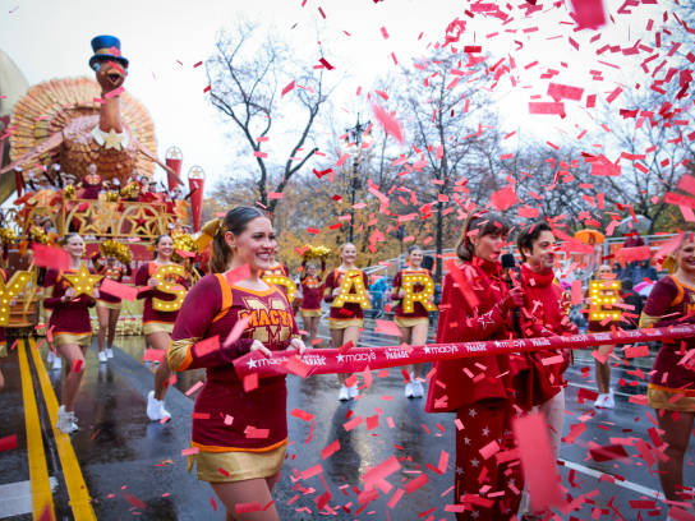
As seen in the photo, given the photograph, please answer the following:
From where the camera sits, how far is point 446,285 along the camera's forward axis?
347 centimetres

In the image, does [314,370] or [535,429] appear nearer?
[314,370]

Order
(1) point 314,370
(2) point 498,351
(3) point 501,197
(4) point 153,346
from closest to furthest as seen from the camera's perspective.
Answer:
1. (1) point 314,370
2. (2) point 498,351
3. (3) point 501,197
4. (4) point 153,346

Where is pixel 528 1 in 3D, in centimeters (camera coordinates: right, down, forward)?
(110, -157, 323)

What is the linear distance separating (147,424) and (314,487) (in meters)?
2.83

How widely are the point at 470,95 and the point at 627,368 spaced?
9.70 meters

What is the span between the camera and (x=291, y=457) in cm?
489

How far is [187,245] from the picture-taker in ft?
29.2

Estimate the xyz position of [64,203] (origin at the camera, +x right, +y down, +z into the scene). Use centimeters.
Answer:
(-816, -164, 1538)

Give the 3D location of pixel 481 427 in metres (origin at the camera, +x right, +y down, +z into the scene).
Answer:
(0.80, 0.99, 3.17)

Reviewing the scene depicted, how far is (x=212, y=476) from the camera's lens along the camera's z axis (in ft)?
7.99

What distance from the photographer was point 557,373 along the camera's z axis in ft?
11.8

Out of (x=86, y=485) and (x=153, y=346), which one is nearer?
(x=86, y=485)

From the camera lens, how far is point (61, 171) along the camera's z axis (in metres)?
21.4

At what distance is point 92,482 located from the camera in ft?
14.8

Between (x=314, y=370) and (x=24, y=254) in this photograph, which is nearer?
(x=314, y=370)

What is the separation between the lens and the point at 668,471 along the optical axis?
3.67 m

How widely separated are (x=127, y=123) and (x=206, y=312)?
81.0 feet

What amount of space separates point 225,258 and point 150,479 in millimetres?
2659

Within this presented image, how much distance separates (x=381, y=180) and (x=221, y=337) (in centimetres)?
2206

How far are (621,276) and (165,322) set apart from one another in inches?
489

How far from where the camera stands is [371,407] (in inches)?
290

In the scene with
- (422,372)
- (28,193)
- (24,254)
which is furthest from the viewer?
(28,193)
